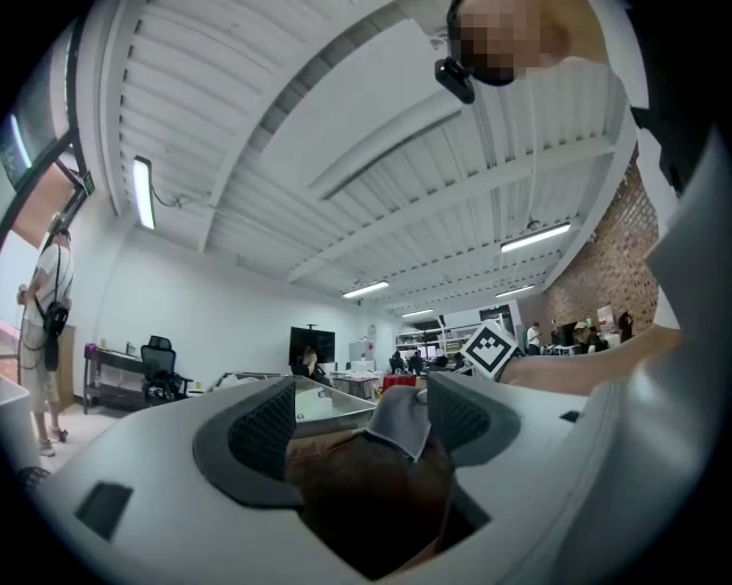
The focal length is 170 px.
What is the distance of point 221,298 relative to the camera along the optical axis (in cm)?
254.8

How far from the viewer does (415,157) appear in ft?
4.61

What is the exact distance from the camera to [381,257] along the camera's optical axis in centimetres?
326.5

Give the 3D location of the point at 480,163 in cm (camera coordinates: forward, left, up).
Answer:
(137.5, -124.0, 133.5)

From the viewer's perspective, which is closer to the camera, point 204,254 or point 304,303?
point 204,254

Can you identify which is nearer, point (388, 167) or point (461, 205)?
point (388, 167)

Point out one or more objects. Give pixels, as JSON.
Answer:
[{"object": "bag", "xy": [366, 493]}, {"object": "cloth", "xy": [403, 417]}]

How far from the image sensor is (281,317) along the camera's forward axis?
3468mm

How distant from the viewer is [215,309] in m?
2.44

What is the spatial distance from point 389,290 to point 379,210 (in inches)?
118.56

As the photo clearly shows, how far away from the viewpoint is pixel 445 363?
2.36m

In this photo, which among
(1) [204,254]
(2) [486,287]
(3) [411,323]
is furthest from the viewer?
(3) [411,323]

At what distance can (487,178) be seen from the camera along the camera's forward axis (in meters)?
1.43

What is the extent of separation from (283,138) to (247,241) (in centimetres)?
208.7

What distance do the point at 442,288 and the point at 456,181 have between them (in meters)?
3.35

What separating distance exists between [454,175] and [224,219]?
302.5 cm

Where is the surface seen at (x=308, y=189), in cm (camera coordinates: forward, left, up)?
(141.5, 50.9, 92.7)

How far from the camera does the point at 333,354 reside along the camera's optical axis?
3.76 meters
